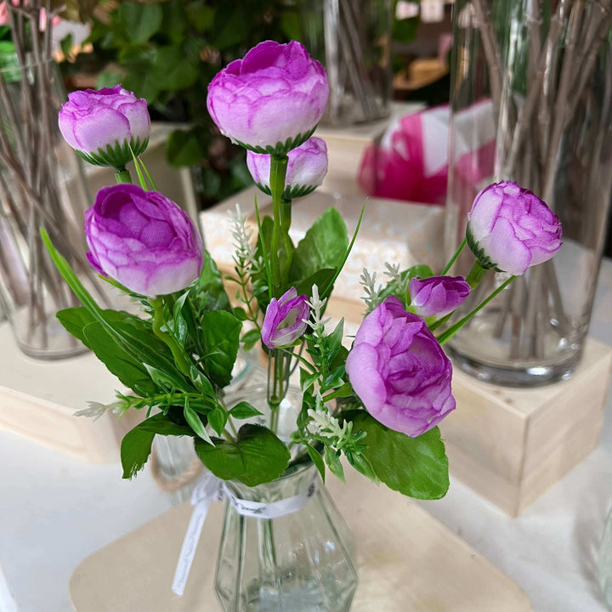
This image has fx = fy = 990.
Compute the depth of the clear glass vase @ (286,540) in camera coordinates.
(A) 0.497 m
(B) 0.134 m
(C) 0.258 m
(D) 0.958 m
A
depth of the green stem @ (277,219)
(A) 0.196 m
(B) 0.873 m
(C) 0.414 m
C
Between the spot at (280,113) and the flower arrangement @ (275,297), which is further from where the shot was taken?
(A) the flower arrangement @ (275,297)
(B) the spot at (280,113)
A
